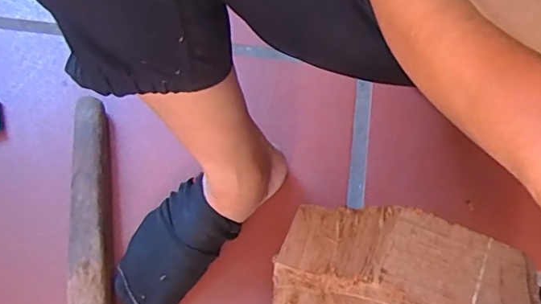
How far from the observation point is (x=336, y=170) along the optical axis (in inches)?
22.80

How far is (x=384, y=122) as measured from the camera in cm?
60.5

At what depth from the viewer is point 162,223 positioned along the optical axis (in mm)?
514

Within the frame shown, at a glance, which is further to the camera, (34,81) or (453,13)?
(34,81)

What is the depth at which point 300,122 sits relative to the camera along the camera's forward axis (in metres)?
0.601

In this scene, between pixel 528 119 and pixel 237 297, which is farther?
pixel 237 297

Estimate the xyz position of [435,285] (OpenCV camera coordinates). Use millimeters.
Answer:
(77, 63, 230)

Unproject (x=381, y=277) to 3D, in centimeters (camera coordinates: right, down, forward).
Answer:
(5.2, 5.9, 23.1)

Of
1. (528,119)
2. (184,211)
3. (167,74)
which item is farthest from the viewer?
(184,211)

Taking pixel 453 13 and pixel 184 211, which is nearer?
pixel 453 13

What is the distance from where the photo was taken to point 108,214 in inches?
20.40

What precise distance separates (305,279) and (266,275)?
256 millimetres

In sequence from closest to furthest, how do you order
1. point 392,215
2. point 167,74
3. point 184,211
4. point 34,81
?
point 392,215 < point 167,74 < point 184,211 < point 34,81

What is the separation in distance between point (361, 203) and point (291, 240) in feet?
0.929

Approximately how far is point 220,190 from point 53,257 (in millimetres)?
220

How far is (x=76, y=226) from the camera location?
1.648 feet

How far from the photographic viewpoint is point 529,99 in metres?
0.224

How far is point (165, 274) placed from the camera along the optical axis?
492 mm

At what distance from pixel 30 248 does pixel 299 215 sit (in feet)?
1.239

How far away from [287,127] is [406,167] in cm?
14.7

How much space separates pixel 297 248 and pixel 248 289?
24.8 cm

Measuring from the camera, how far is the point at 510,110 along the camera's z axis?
0.743ft

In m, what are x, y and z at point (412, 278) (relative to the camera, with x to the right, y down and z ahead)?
(0.067, 0.060, 0.231)
